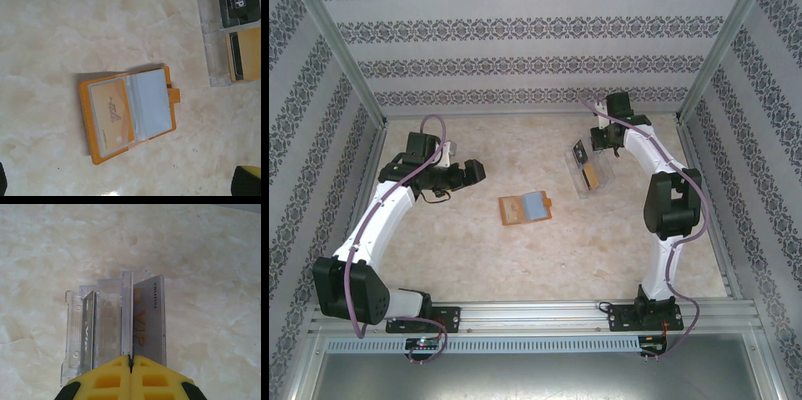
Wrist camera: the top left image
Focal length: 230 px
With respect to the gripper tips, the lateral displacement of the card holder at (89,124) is 3.6 cm left.
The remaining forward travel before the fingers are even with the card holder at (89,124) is 16.5 cm.
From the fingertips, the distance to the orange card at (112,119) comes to 20.8 cm.
